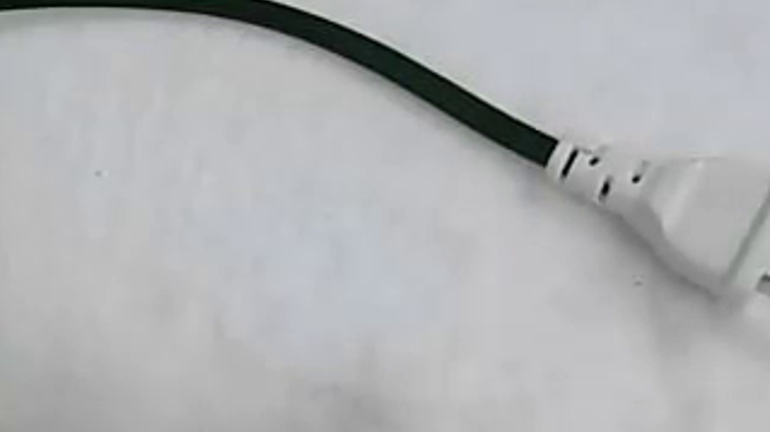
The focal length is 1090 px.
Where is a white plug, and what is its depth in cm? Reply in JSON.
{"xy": [715, 213], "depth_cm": 17.0}
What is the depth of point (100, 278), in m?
0.199
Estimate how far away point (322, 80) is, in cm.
20.2
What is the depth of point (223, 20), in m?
0.210
